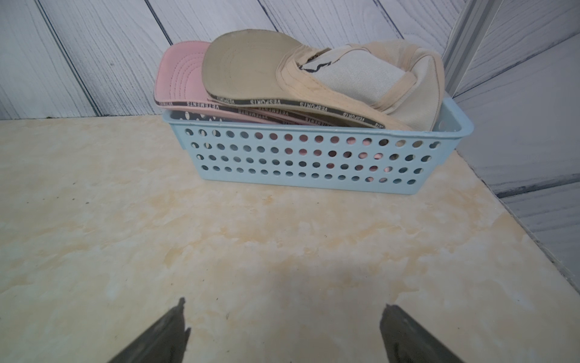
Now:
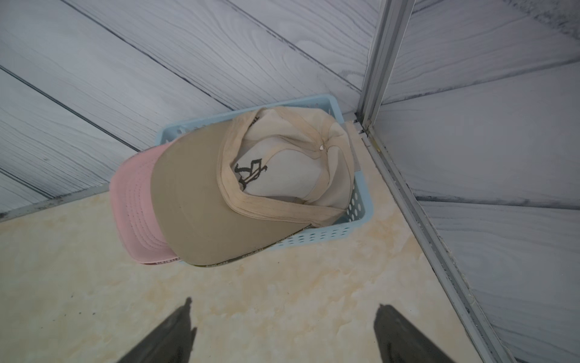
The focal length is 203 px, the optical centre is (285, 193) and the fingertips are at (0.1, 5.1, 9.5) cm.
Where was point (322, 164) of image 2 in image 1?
[405, 71]
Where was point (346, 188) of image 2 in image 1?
[431, 111]
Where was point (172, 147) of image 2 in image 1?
[238, 35]
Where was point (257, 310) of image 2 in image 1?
[280, 244]
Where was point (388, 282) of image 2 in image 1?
[475, 256]
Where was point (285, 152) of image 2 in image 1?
[361, 52]
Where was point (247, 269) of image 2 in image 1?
[277, 201]
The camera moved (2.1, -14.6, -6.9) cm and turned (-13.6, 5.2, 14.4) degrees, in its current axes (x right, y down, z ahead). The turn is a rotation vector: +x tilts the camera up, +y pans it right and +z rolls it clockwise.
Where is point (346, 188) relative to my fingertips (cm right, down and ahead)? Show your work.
Match in image 1: (431, 111)
Lens distortion: small
Without the rotation = (431, 111) rotated by (13.6, -5.2, -14.4) degrees = (392, 18)
Shift in y = 18 − 188 = -170 px
Pixels from centre = 18 − 193 = -175 px
Depth = (focal length × move down − pixels from centre × move ahead) / shift = (203 × (-14.6) − (-175) × (-6.9)) / (-170) = (-2963.8 − 1207.5) / (-170) = -4171.3 / (-170) = 24.5 cm
Right of the camera = (x − centre x) × depth / focal length = (346 − 285) × 24.5 / 203 = 7.4 cm
Down from the camera = (y − centre y) × depth / focal length = (188 − 193) × 24.5 / 203 = -0.6 cm
Offset = (right, down, depth) − fingertips = (7.4, -0.6, 24.5) − (0.1, 5.1, 9.5) = (7.3, -5.7, 15.0) cm
Would closing now pinch that exact spot? no
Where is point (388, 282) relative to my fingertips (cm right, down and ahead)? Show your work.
Match in image 1: (475, 256)
Lens distortion: small
Without the rotation = (475, 256) rotated by (13.6, -5.2, -14.4) degrees = (443, 162)
Shift in y = 162 − 282 = -120 px
Pixels from centre = 162 − 193 = -31 px
Depth = (focal length × move down − pixels from centre × move ahead) / shift = (203 × (-14.6) − (-31) × (-6.9)) / (-120) = (-2963.8 − 213.9) / (-120) = -3177.7 / (-120) = 26.5 cm
Right of the camera ≈ 13.4 cm
Down from the camera ≈ 10.7 cm
Offset = (right, down, depth) − fingertips = (13.4, 10.7, 26.5) − (0.1, 5.1, 9.5) = (13.3, 5.6, 17.0) cm
Would closing now pinch that exact spot? no
